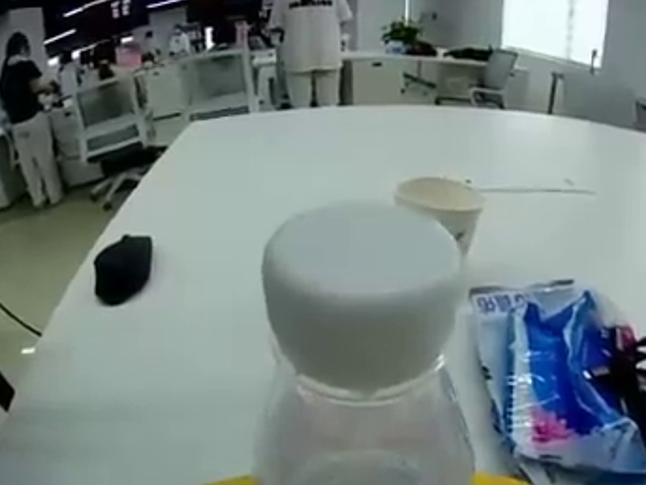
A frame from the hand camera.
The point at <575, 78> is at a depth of 4.9ft.
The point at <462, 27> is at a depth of 15.0ft.
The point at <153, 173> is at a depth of 2.2ft.
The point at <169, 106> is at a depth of 8.2ft.
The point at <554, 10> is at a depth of 9.5ft.
